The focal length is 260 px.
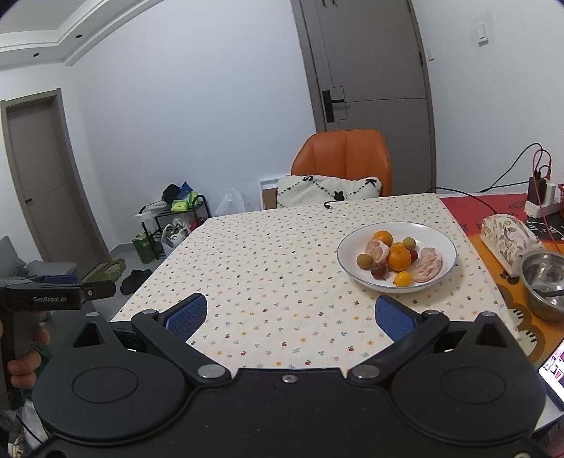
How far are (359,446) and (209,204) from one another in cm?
225.9

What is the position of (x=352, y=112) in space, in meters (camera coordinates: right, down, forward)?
(0.439, -0.839, 1.671)

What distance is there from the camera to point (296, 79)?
1630 mm

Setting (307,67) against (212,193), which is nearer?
(307,67)

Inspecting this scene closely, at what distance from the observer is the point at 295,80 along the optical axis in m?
1.633

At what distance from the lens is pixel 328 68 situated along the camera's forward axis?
5.082ft

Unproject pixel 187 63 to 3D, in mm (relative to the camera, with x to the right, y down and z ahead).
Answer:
(-804, -1330, 1641)

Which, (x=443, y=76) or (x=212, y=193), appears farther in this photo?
(x=212, y=193)

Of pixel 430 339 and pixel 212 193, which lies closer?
pixel 430 339

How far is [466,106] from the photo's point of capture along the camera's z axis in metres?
1.054

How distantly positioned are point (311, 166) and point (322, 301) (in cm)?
88.5

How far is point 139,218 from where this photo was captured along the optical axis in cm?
202.0

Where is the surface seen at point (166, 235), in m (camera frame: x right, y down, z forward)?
(-0.985, 0.018, 1.942)

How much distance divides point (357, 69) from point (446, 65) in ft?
2.056

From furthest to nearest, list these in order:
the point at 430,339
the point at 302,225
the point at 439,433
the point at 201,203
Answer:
the point at 201,203 > the point at 302,225 > the point at 430,339 > the point at 439,433

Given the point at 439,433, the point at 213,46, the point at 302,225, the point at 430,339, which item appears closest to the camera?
the point at 439,433

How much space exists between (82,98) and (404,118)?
3.019 m

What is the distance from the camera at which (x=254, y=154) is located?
192.4cm

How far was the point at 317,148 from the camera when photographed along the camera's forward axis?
1.165 m

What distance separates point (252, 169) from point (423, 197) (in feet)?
4.991

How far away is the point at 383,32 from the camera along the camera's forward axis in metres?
1.355

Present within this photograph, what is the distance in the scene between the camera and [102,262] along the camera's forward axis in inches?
94.58

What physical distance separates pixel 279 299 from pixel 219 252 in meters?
0.247
